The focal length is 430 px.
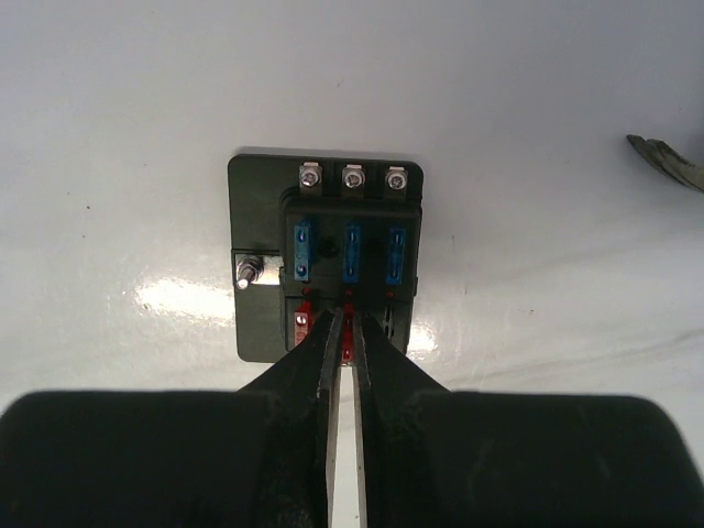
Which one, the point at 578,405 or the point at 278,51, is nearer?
the point at 578,405

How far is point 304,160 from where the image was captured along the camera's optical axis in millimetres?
152

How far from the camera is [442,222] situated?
0.16 meters

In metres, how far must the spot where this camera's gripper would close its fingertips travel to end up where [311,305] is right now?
0.01

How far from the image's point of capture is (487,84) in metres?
0.15

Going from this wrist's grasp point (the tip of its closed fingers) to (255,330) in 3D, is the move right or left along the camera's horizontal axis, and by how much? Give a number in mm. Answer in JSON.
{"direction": "left", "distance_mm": 35}

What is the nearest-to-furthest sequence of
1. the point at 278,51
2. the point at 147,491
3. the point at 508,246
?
the point at 147,491 < the point at 278,51 < the point at 508,246

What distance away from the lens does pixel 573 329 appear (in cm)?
18.0

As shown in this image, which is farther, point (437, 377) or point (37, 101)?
point (437, 377)

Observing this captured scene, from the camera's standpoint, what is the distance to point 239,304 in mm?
173

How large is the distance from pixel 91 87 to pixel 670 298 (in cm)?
23.3

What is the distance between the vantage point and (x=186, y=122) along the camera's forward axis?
151 millimetres

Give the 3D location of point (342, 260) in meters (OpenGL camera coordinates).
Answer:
(-0.004, 0.002, -0.146)

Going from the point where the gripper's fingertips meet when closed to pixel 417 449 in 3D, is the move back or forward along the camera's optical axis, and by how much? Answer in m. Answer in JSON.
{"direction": "back", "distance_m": 0.116}

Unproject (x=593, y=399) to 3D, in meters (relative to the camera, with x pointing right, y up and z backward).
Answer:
(0.019, -0.011, -0.034)

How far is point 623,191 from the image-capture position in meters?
0.16

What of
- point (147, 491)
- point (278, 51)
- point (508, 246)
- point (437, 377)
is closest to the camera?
point (147, 491)

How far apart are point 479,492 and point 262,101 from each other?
0.475ft

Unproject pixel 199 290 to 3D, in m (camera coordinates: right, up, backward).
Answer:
(-0.063, -0.010, -0.174)

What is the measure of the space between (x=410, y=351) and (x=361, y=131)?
3.62 inches

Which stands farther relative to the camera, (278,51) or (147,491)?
(278,51)

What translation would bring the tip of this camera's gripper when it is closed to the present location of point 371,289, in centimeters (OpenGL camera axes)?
(1.1, 1.0, 0.0)

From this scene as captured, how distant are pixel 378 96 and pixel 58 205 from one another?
12.6 centimetres

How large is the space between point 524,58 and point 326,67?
66mm

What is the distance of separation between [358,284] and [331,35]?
0.08 metres

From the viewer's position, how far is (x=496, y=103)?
14.8 cm

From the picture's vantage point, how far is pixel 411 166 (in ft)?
0.49
